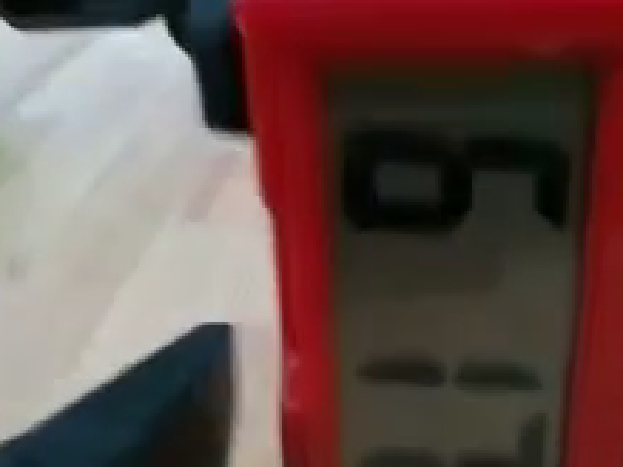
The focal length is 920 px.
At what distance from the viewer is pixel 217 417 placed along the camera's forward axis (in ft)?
0.32

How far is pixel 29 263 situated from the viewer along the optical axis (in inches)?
15.14

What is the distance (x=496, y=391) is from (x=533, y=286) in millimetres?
12

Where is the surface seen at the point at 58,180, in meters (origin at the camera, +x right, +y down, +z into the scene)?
(-0.115, -0.024, 0.429)

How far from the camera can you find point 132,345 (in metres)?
0.34

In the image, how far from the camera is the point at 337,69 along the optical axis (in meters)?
0.07

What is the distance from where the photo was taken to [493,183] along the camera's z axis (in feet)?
0.25

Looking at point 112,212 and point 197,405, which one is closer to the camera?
point 197,405

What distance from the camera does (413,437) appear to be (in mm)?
90

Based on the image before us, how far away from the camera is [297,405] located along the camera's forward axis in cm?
8.7

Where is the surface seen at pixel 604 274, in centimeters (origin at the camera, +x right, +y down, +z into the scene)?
(2.5, 0.4, 7.7)

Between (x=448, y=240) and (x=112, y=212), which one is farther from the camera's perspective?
(x=112, y=212)

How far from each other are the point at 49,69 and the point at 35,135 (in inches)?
2.65

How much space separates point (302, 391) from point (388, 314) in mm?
11

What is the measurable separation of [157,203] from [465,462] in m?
0.32

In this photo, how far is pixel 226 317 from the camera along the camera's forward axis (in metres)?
0.34

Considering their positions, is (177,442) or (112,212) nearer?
(177,442)

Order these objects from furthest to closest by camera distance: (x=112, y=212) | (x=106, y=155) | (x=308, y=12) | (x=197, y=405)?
1. (x=106, y=155)
2. (x=112, y=212)
3. (x=197, y=405)
4. (x=308, y=12)

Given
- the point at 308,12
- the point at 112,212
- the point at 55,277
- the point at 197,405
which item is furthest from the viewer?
the point at 112,212

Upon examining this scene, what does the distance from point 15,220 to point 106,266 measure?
0.06m

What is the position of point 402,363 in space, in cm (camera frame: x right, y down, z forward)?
(0.9, 1.2, 8.6)

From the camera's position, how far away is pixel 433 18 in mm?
66
